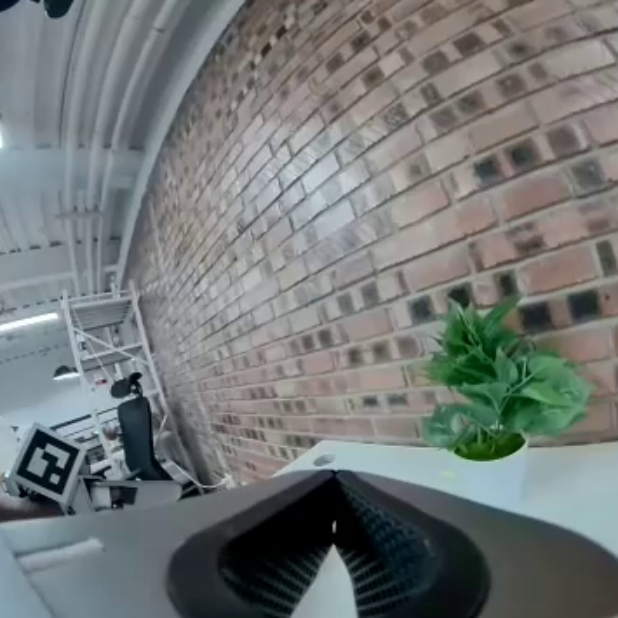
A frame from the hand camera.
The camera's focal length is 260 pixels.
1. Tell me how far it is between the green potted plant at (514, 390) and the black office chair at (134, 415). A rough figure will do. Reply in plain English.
195 centimeters or so.
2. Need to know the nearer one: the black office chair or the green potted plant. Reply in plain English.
The green potted plant is nearer the lens.
